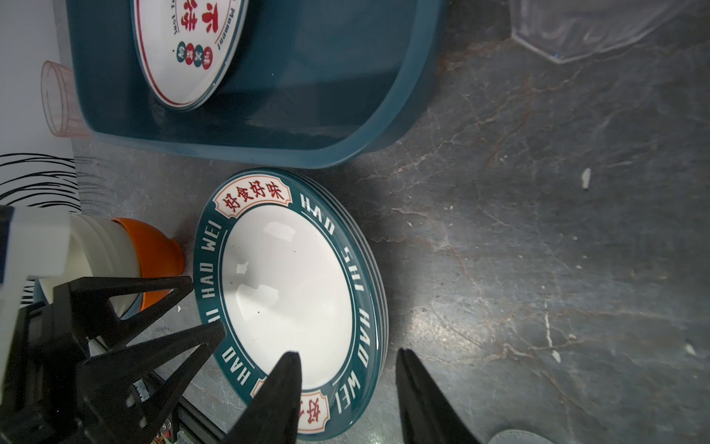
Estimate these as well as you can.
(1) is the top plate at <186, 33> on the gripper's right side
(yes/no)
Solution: No
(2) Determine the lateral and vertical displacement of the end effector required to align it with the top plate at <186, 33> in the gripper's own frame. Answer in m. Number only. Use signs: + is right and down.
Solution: -0.154, -0.132
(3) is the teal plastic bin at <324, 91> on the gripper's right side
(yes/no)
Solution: No
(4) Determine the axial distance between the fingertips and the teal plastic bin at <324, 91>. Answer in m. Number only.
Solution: 0.145
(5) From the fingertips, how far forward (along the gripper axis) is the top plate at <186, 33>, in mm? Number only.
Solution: 236
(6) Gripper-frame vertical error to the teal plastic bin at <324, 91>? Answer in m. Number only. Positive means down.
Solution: -0.085
